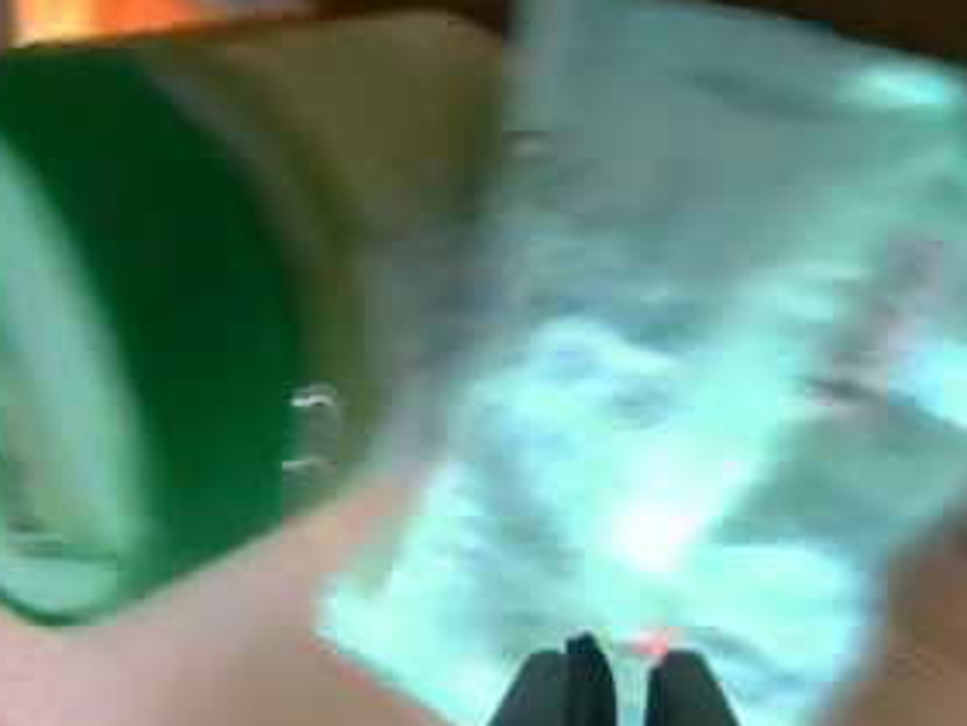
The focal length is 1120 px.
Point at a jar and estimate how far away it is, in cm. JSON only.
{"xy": [135, 225], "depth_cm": 11.4}
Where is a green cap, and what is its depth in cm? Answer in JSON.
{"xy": [56, 307], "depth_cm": 11.3}
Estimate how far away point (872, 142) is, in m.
0.121
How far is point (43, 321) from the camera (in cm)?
11.4
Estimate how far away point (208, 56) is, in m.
0.134
